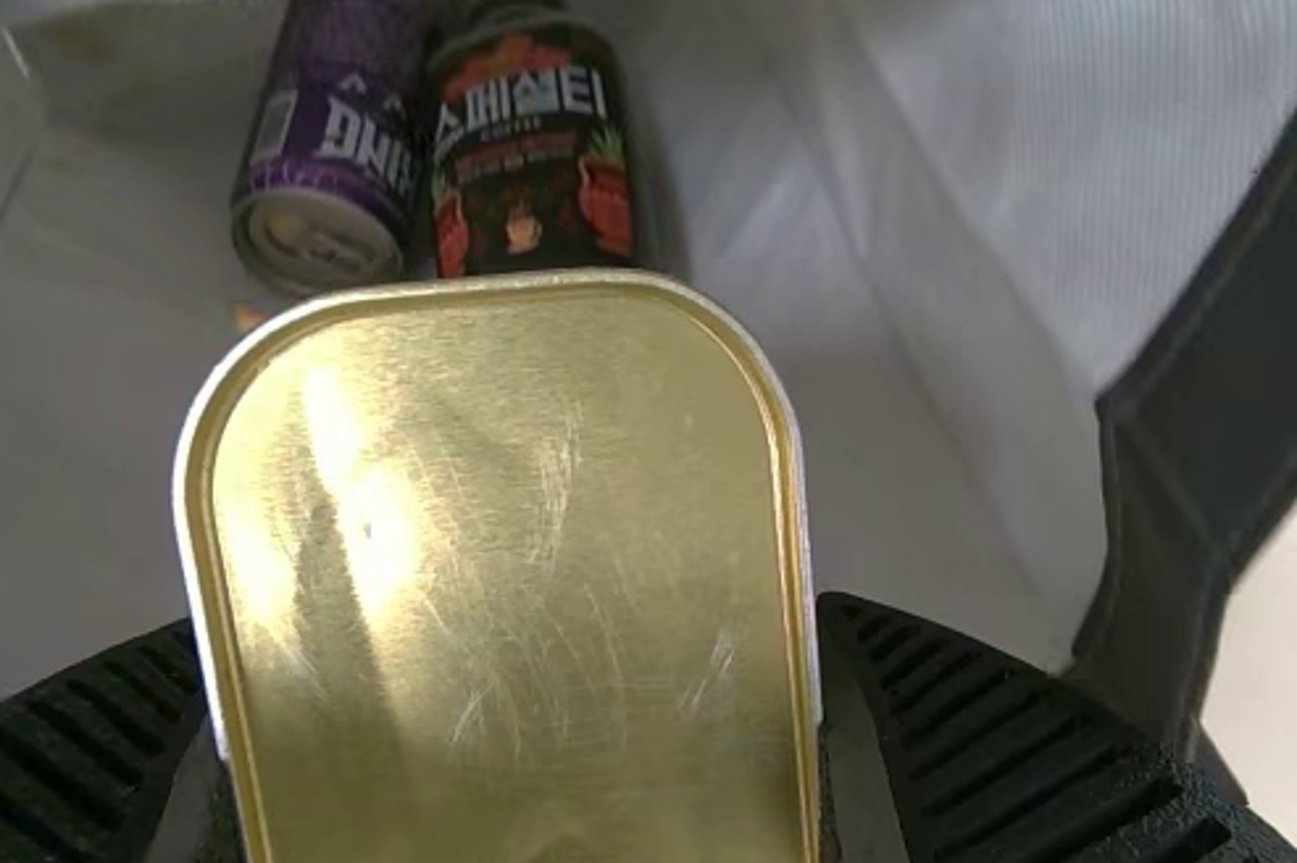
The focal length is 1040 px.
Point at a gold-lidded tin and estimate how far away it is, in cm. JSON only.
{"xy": [488, 514], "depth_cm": 9.2}
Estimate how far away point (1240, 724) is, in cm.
27.2
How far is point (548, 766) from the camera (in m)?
0.094
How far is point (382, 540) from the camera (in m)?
0.091
